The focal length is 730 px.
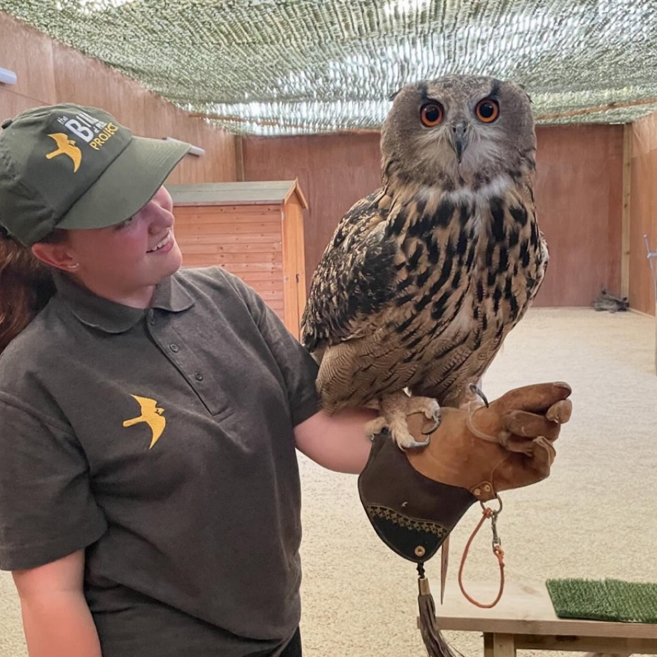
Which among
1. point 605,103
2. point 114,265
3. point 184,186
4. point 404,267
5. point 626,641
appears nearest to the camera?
point 114,265

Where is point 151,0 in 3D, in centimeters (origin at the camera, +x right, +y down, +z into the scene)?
(-88, -163, 370)

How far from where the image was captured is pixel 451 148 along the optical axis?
1.06 metres

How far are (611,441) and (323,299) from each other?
305cm

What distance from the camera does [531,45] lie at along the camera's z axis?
4.44 meters

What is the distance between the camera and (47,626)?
2.77 feet

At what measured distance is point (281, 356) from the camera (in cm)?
112

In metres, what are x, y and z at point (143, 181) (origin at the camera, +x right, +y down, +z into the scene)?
(-0.22, -0.17, 0.87)

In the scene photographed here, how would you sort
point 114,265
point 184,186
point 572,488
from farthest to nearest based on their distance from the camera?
point 184,186 > point 572,488 > point 114,265

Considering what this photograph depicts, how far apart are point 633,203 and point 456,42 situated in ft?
18.3

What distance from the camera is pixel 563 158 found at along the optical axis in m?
9.22

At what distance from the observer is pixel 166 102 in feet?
22.4

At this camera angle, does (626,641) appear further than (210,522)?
Yes

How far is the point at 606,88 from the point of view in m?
6.08

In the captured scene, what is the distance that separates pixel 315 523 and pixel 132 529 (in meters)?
2.19

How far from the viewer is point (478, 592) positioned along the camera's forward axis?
1643 millimetres

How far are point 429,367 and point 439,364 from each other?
2 centimetres

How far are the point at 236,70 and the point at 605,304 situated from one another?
585 cm

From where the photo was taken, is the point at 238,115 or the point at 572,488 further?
the point at 238,115

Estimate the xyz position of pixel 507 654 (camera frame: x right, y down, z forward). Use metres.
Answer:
(0.39, 0.70, 1.55)

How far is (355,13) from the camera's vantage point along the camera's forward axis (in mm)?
3847

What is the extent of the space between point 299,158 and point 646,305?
4.61 m

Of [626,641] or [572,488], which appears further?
[572,488]
